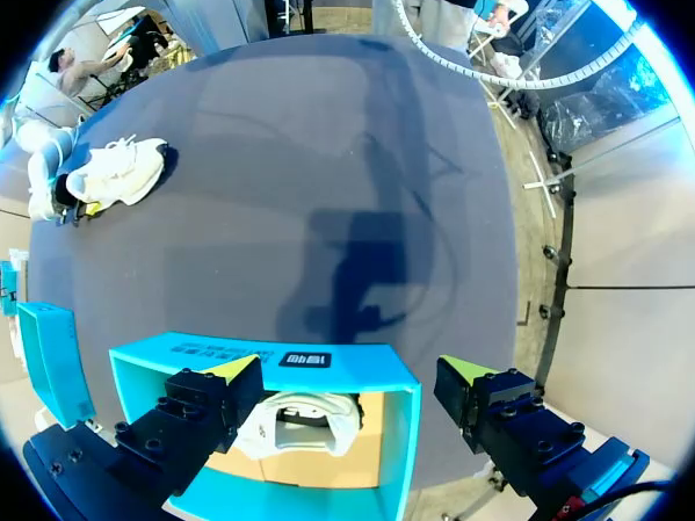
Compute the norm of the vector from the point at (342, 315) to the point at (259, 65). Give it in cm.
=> 52.0 cm
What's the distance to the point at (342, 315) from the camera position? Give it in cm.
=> 33.6 cm
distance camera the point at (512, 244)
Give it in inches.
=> 13.9 in
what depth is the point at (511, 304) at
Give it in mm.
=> 345 mm
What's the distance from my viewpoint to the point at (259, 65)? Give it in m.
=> 0.370 m
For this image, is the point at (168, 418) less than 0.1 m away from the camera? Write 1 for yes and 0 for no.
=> 1
